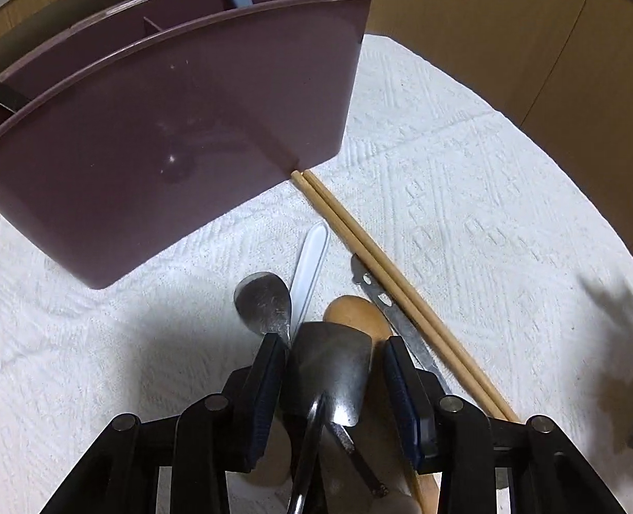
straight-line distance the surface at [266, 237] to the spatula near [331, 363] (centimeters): 7
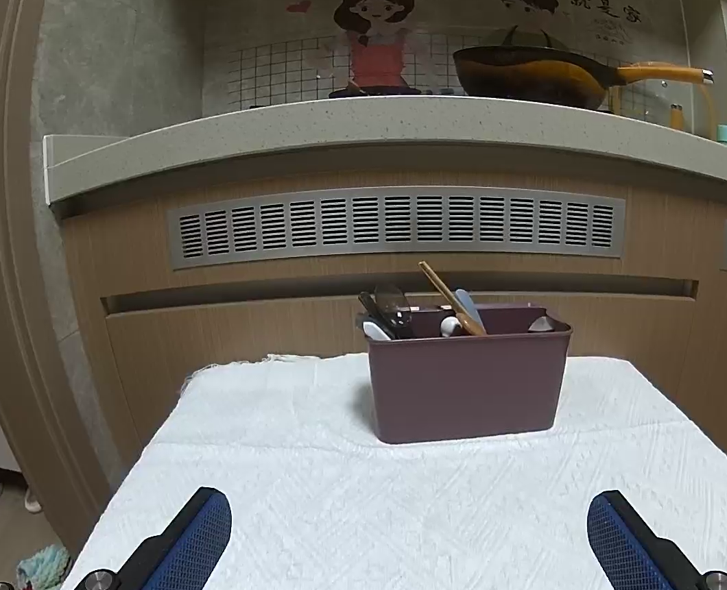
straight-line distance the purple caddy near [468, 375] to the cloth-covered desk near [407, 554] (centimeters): 17
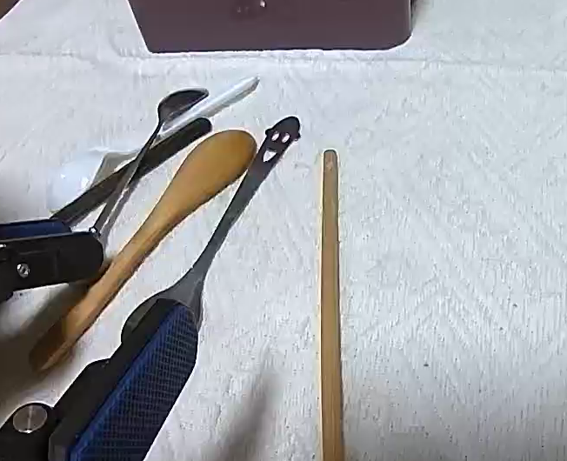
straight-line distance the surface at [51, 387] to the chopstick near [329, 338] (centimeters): 11
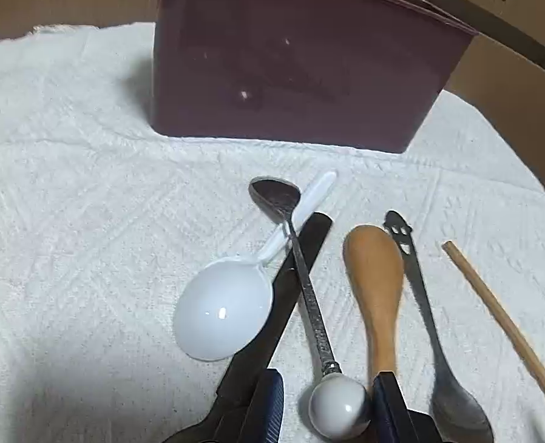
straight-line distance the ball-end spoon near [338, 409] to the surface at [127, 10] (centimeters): 37
